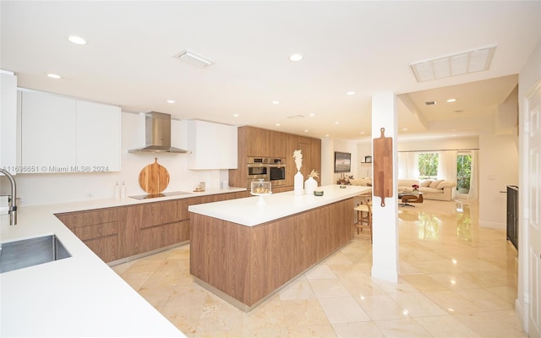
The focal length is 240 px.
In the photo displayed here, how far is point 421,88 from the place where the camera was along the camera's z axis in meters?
2.72

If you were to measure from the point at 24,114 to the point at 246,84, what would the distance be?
2605 mm

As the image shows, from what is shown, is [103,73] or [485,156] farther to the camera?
[485,156]

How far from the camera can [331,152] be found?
26.3 feet

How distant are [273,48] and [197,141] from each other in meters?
3.21

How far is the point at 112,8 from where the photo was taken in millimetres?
1363

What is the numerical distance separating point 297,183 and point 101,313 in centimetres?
307

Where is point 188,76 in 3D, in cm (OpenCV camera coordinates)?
(-83, -93, 240)

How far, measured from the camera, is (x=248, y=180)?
5.34m

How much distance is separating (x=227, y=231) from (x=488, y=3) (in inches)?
99.2

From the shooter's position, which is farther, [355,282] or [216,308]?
[355,282]

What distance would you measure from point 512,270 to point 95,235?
5462 mm

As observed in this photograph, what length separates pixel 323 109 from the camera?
151 inches

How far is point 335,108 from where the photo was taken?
12.4 ft

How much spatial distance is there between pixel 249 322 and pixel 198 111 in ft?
10.5

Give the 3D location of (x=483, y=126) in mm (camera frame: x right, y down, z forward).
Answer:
(4609, -922, 5152)

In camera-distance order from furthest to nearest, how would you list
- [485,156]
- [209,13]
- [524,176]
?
[485,156] → [524,176] → [209,13]

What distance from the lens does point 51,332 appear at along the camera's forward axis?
2.47ft

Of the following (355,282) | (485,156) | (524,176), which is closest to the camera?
(524,176)

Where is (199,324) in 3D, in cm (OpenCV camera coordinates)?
(-63, 137, 211)

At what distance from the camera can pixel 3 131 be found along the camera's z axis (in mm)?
2279

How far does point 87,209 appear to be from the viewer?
307 cm

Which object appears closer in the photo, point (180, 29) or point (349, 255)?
point (180, 29)
